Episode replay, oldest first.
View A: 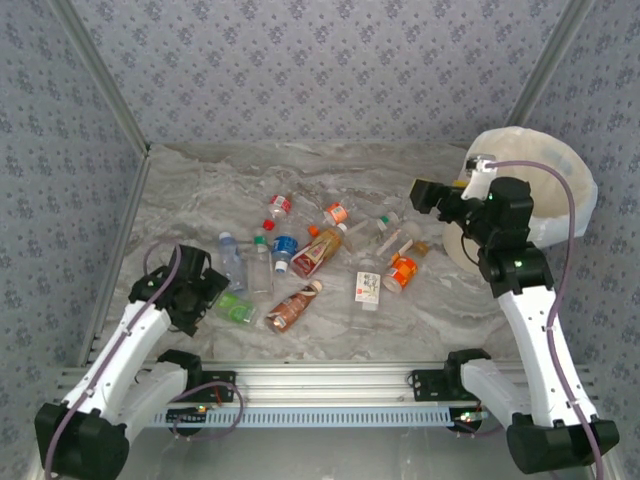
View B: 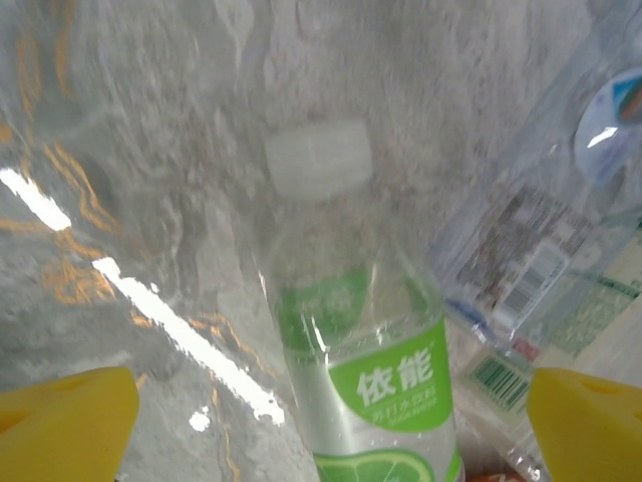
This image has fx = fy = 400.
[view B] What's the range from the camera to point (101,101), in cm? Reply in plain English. Estimated at 12.9 cm.
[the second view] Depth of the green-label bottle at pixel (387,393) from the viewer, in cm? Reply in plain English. 12.3 cm from the camera.
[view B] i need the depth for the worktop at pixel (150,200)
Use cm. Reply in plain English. Around 14.2 cm.
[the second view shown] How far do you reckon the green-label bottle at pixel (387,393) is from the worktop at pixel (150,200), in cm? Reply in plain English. ~10.5 cm
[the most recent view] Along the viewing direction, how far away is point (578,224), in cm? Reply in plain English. 13.6 cm or so.
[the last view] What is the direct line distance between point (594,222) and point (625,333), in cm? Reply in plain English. About 6.9 cm apart.
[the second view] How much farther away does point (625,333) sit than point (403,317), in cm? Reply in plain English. Something like 3.5 cm.
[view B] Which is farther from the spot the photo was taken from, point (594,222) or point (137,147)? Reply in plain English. The more distant is point (594,222).
